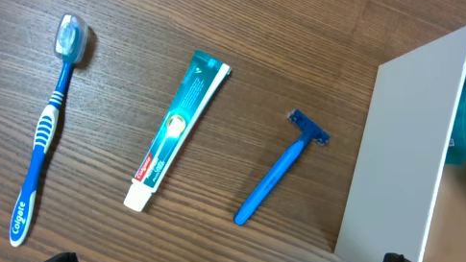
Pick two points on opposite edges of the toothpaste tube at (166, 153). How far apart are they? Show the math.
Real size ≈ 14.1 cm
Edges: (138, 210), (214, 59)
Size in pixels = √((214 − 138)² + (210 − 59)²) = 169 px
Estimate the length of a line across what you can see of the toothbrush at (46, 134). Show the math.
Real size ≈ 18.4 cm
Edges: (19, 244), (76, 16)
Size in pixels = √((76 − 19)² + (244 − 16)²) = 235 px
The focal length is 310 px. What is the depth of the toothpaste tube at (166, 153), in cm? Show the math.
Distance from the camera = focal length × real size ÷ size in pixels = 310 × 14.1 ÷ 169 = 25.9 cm
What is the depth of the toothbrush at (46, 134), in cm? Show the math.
Distance from the camera = focal length × real size ÷ size in pixels = 310 × 18.4 ÷ 235 = 24.3 cm
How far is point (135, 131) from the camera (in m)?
0.262
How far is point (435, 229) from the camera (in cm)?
30.4
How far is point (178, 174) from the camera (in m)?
0.268
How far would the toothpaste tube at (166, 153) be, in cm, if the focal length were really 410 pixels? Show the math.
Distance from the camera = focal length × real size ÷ size in pixels = 410 × 14.1 ÷ 169 = 34.2 cm
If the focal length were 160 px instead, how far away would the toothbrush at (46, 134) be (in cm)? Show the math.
Distance from the camera = focal length × real size ÷ size in pixels = 160 × 18.4 ÷ 235 = 12.5 cm
